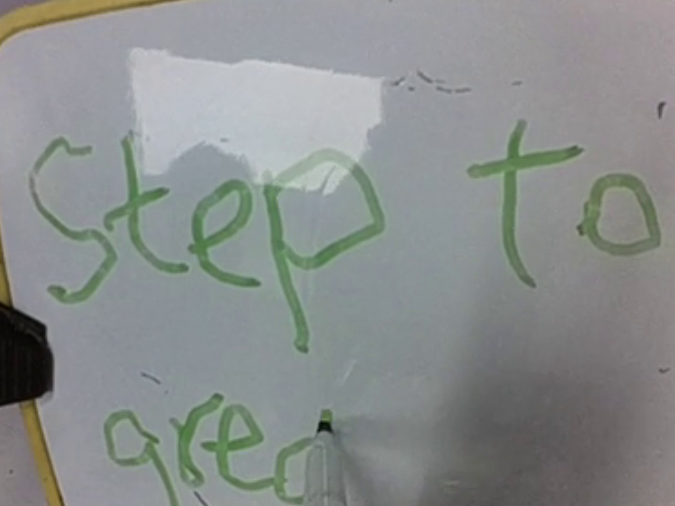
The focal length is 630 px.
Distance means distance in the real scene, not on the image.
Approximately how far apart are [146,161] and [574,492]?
0.13 m

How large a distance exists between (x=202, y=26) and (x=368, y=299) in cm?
6.9

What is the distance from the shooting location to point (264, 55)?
0.13m

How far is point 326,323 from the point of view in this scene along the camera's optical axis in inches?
5.48

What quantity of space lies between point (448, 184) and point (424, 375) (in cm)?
4.4

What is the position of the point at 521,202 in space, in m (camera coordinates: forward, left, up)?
(0.127, -0.038, 0.010)

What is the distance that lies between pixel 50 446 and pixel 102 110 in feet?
0.31

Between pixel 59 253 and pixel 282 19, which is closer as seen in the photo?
pixel 282 19

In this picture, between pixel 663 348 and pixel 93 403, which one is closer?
pixel 663 348

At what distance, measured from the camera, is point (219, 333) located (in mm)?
143

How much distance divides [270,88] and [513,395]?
0.09 meters

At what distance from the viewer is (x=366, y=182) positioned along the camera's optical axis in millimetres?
130

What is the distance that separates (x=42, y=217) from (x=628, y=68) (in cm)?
13.7

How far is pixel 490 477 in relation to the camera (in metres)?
0.14

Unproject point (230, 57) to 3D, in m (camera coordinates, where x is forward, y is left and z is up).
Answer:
(0.127, 0.022, 0.041)

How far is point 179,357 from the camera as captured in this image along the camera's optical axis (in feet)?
0.48

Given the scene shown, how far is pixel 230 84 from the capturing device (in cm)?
12.8

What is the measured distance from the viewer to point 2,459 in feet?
0.90

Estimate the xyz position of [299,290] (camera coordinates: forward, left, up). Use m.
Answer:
(0.138, 0.008, -0.008)

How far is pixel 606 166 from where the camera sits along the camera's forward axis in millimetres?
122

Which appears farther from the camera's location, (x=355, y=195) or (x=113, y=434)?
(x=113, y=434)
